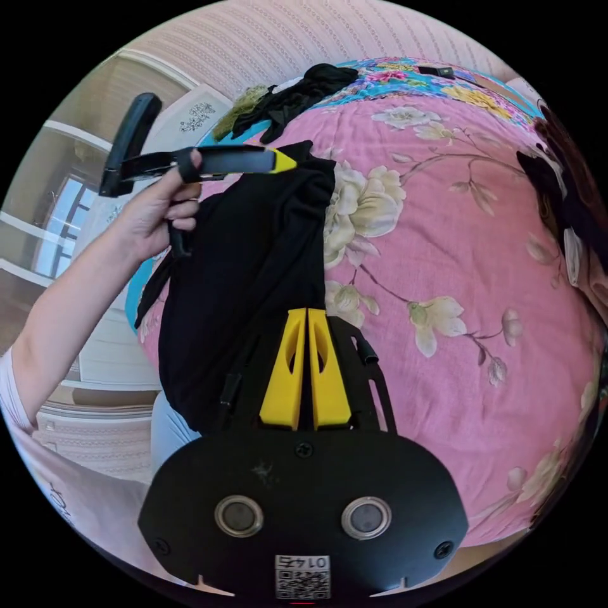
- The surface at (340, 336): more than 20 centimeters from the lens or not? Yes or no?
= No.
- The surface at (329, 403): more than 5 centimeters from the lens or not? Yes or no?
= Yes.
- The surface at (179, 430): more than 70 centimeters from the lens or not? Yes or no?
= No.
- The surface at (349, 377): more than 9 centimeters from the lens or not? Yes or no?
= No.
